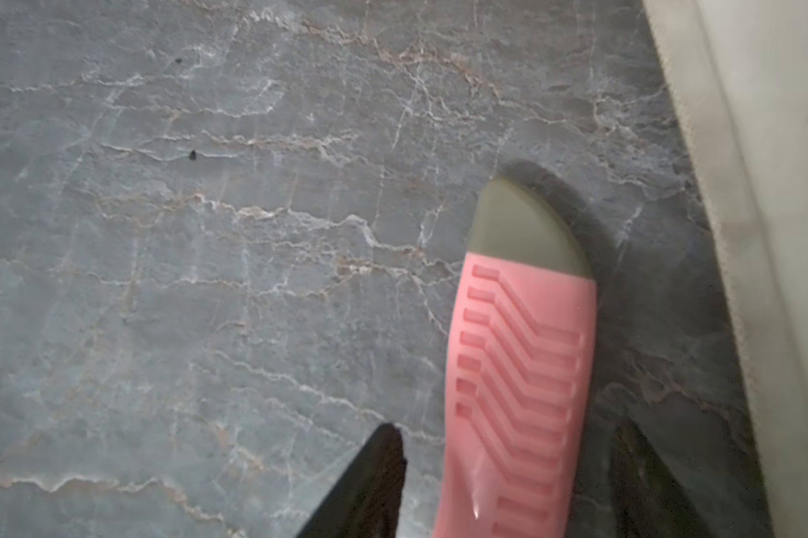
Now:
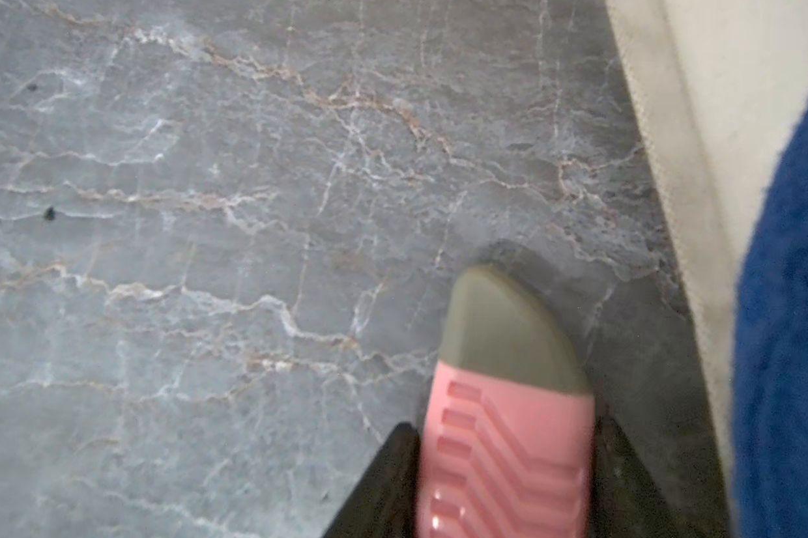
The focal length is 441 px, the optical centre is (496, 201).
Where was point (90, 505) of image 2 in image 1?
[225, 370]
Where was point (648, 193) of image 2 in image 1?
[674, 124]
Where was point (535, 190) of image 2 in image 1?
[573, 124]
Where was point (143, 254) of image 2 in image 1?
[258, 184]
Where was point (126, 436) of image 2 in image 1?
[249, 321]
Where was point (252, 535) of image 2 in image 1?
[343, 399]
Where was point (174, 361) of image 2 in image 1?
[284, 266]
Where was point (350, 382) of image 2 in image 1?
[418, 283]
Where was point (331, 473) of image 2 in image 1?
[403, 354]
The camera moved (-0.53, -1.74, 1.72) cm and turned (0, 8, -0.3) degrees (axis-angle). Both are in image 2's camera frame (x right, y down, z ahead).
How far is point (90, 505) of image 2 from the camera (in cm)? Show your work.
In image 1: (225, 370)
Lens distortion: small, but non-square pixels can throw off triangulation
Estimated depth ≈ 9.6 cm
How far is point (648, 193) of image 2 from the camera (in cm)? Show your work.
In image 1: (674, 124)
Lens distortion: small
With the camera's turn undone = (674, 124) rotated by (0, -8, 0.3) degrees = (606, 128)
Shift in y = 128 − 193 = -65 px
Pixels from centre = 128 − 201 = -73 px
Depth = (focal length × move down − pixels from centre × move ahead) / shift = (441 × (-1.74) − (-73) × 1.72) / (-65) = (-767.34 − (-125.56)) / (-65) = -641.78 / (-65) = 9.9 cm
